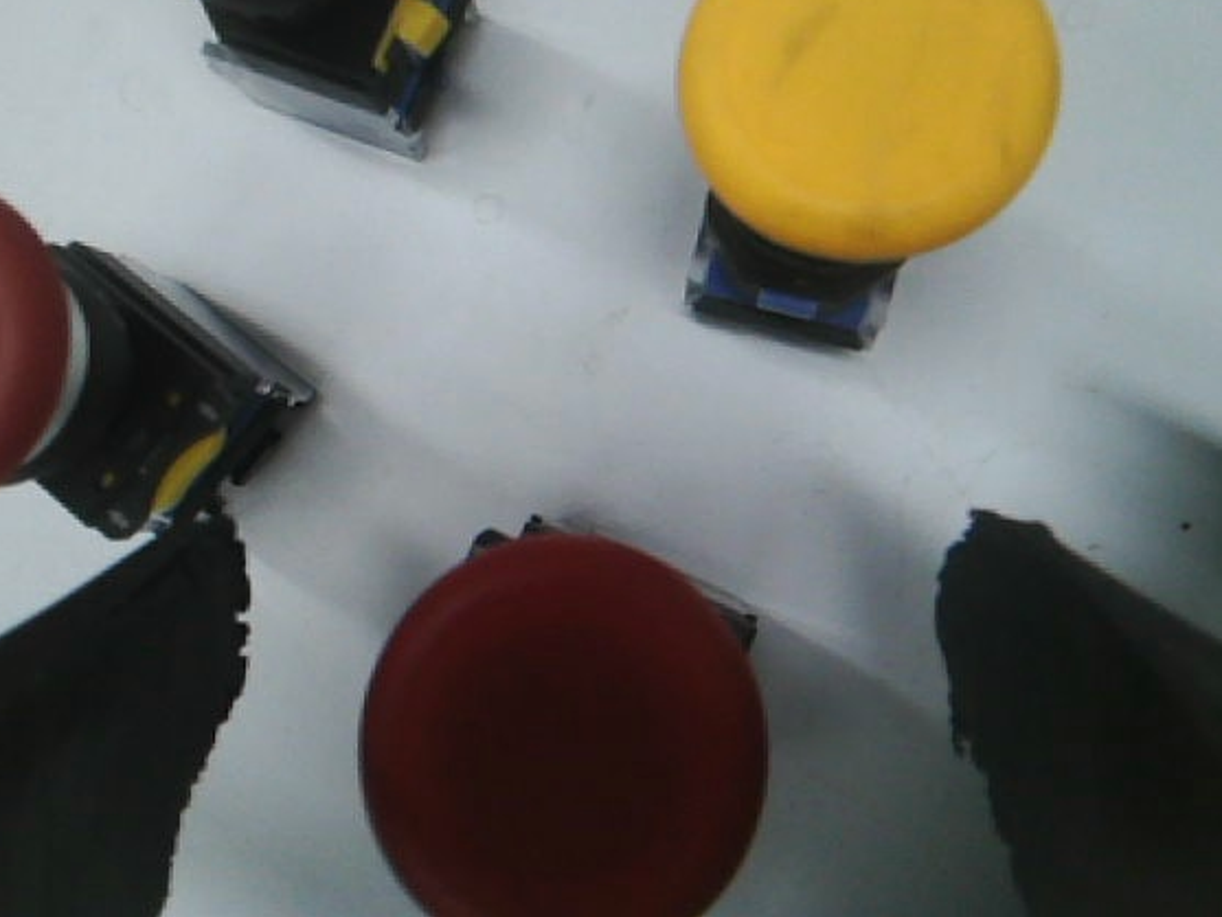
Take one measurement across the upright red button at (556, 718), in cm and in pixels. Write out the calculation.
Real size ≈ 3.8 cm
Edges: (363, 718), (764, 718)
Size in pixels = 764 - 363 = 401 px
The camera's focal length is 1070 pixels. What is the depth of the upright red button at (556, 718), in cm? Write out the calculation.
Distance from the camera = focal length × real size / size in pixels = 1070 × 3.8 / 401 = 10.1 cm
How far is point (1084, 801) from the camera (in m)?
0.092
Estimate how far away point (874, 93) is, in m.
0.107
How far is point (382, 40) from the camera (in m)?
0.154
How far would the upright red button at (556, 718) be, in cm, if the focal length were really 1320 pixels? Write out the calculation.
Distance from the camera = focal length × real size / size in pixels = 1320 × 3.8 / 401 = 12.5 cm
